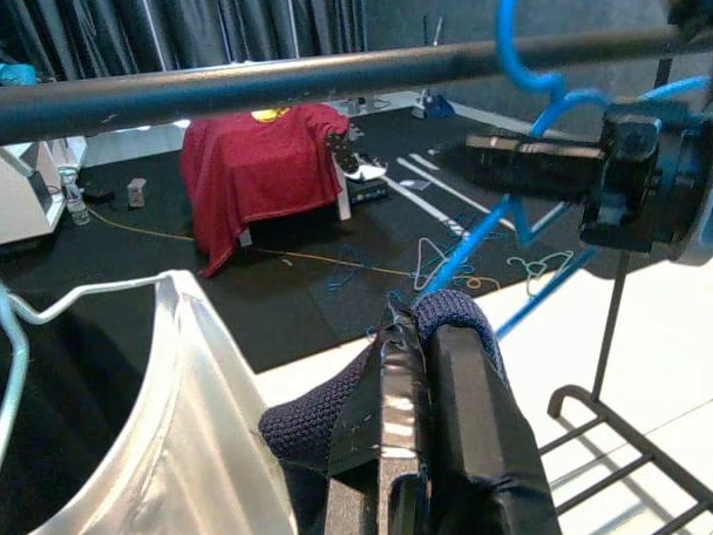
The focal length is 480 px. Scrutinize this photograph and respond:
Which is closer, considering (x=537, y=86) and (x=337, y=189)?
(x=537, y=86)

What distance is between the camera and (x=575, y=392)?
973mm

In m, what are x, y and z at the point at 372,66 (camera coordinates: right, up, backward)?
(0.007, 0.092, -0.218)

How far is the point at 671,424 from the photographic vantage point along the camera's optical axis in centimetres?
102.4

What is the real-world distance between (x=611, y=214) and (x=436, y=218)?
63.68 inches

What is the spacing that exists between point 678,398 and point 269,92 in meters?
1.227

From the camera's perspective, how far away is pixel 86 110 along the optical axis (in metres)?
0.182

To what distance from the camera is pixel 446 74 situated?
230 millimetres

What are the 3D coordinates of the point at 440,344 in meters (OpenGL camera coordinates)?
(0.014, -0.013, -0.082)

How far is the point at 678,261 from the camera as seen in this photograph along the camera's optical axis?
0.651 feet

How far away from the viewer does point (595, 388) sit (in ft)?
3.077

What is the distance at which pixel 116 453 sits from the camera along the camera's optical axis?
25.7 cm

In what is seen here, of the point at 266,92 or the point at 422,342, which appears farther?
the point at 266,92

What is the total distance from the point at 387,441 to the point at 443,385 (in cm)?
1.4

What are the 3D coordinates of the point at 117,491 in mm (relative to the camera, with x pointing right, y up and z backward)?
(-124, -116, -249)

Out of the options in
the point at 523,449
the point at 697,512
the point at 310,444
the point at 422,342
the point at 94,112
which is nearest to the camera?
the point at 523,449

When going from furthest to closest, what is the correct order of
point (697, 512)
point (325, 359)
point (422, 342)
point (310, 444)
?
point (325, 359) > point (697, 512) > point (310, 444) > point (422, 342)

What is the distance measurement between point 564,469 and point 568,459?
2.7 centimetres

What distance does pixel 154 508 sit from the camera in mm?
271

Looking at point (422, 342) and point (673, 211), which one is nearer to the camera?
point (422, 342)

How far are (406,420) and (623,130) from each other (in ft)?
0.582

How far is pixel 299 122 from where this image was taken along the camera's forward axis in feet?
5.254

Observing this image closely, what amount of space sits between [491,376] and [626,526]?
1024 millimetres
